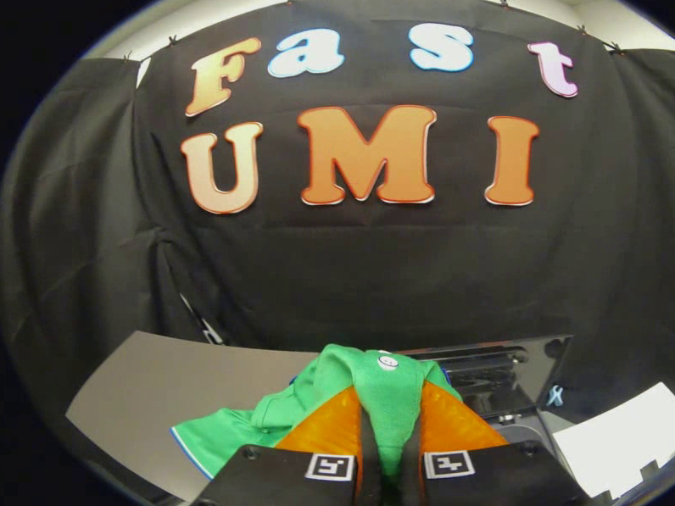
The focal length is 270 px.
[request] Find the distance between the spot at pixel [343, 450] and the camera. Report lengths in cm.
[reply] About 7.1 centimetres from the camera.
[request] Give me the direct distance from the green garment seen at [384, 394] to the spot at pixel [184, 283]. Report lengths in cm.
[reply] 109.0 centimetres or so.
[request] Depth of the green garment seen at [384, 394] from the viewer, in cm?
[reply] 10.6 centimetres or so.
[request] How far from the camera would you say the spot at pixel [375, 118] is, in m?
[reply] Roughly 0.695 metres from the viewpoint.
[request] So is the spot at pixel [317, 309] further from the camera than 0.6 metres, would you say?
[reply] Yes
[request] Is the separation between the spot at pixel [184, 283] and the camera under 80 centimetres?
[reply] No
